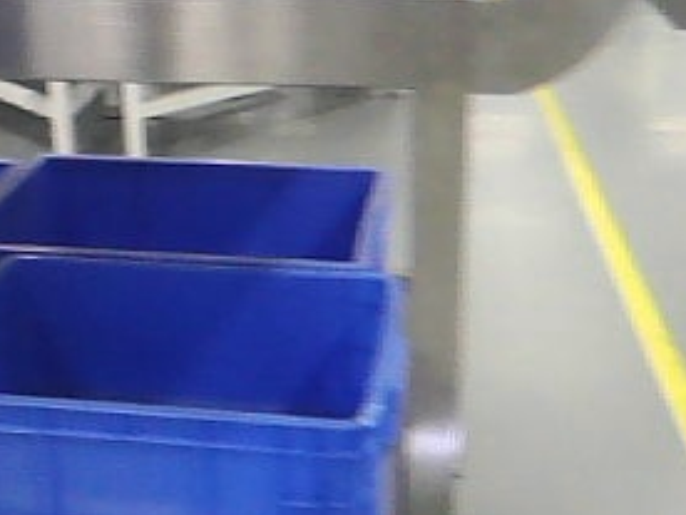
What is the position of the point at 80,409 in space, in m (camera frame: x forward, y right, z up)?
(0.964, -0.209, -0.121)

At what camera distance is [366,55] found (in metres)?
0.77

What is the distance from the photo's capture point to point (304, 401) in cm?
126.4

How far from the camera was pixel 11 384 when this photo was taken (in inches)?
47.85

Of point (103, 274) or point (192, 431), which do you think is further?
point (103, 274)

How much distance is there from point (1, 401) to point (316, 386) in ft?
1.24

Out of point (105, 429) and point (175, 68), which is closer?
point (175, 68)

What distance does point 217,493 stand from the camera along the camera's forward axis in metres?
0.98

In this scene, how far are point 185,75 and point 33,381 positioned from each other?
0.60 m

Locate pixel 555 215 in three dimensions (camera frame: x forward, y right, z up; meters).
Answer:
(2.963, 0.502, 0.098)

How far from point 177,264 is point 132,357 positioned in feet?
0.38

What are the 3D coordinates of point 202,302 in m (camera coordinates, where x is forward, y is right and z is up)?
(1.247, -0.143, -0.046)

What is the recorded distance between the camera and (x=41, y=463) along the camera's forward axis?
0.99 meters

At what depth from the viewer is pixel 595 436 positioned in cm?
199.7

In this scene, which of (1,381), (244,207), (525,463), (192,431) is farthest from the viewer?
(525,463)

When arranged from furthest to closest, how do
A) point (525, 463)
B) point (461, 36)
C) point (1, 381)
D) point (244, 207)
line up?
1. point (525, 463)
2. point (244, 207)
3. point (1, 381)
4. point (461, 36)

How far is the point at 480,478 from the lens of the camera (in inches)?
73.23

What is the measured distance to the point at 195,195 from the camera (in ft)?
4.83

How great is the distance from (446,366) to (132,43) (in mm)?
302

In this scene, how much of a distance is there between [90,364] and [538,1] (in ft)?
2.32

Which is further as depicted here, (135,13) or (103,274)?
(103,274)

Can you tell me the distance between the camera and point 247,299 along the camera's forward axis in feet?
4.07

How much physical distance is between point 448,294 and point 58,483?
38.0cm
